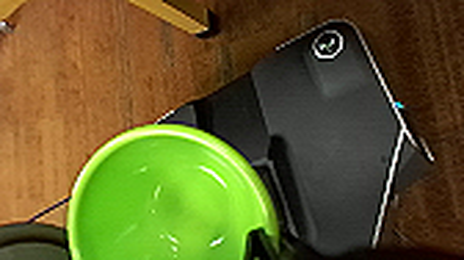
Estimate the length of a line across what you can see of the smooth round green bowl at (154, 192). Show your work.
Real span ≈ 11.4 cm
Endpoints: (73, 192), (266, 192)
Span in the image = 266 − 73 = 193 px
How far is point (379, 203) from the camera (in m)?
0.401
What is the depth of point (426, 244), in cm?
61.7
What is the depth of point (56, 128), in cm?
161.1
